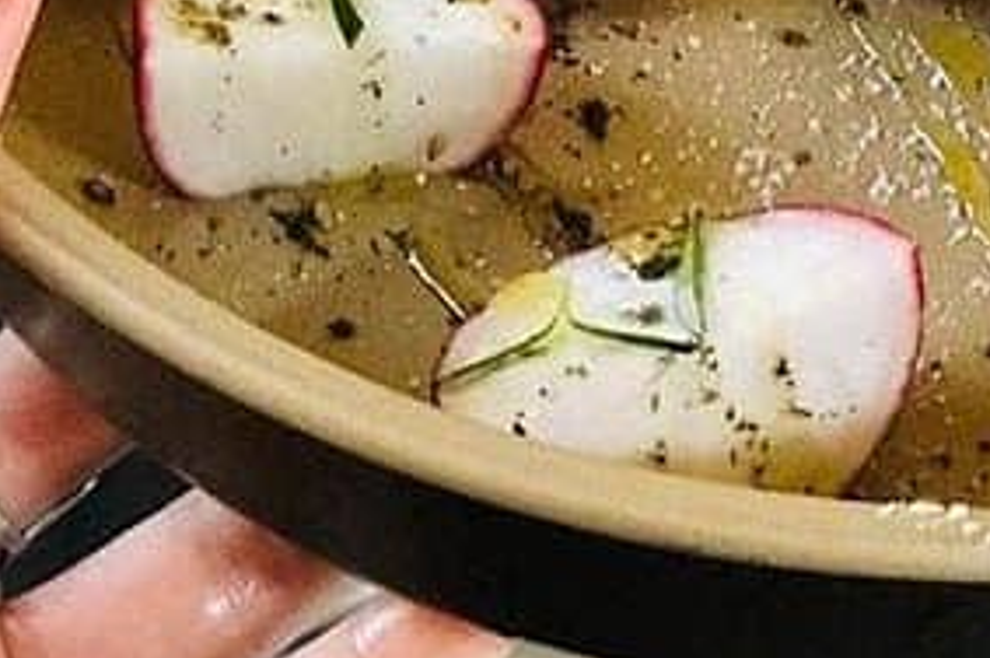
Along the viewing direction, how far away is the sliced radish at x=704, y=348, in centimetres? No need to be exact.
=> 48 cm
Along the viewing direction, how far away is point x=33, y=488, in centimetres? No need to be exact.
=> 53 cm
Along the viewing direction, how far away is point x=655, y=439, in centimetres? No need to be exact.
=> 48 cm
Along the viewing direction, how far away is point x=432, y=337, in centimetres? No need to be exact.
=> 48 cm
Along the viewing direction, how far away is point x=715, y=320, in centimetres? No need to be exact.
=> 48 cm
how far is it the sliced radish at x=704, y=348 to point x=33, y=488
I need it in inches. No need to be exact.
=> 3 in
